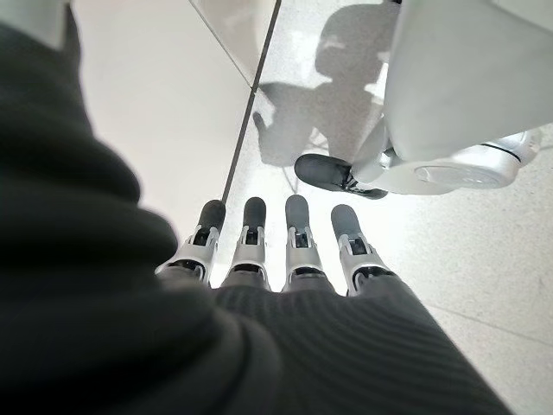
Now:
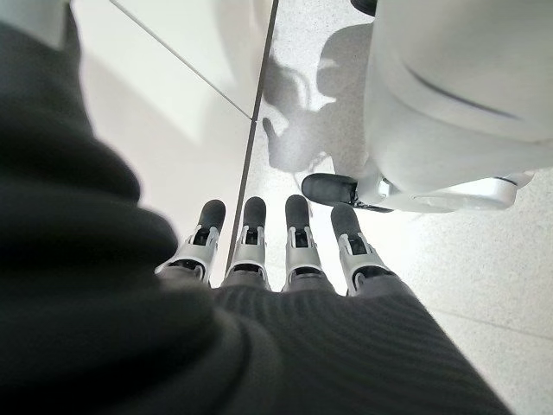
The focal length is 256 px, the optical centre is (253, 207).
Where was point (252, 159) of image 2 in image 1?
[247, 133]
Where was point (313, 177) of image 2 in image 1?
[306, 158]
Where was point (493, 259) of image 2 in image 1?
[471, 253]
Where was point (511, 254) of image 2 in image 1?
[488, 250]
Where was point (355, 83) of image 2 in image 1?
[359, 64]
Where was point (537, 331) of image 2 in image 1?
[505, 325]
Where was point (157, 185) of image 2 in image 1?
[148, 135]
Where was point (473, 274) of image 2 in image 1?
[450, 266]
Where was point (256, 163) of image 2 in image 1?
[250, 137]
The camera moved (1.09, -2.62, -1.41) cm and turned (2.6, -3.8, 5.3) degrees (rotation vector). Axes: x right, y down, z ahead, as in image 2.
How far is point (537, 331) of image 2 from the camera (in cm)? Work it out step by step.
In image 1: (505, 325)
Lens distortion: too large to triangulate
Depth by eye ~ 43.5 cm
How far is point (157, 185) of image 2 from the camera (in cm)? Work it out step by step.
In image 1: (148, 135)
Lens distortion: small
Corrected for the turn = (148, 135) rotated by (-2.6, 3.8, -5.3) degrees = (163, 158)
Parallax in y = 158 - 185 = -27 px
Pixels from centre = 158 - 207 = -49 px
Depth = (focal length * move down - pixels from centre * move ahead) / parallax = (256 * (-2.62) - (-49) * (-1.41)) / (-27) = (-670.72 - 69.09) / (-27) = -739.81 / (-27) = 27.4 cm
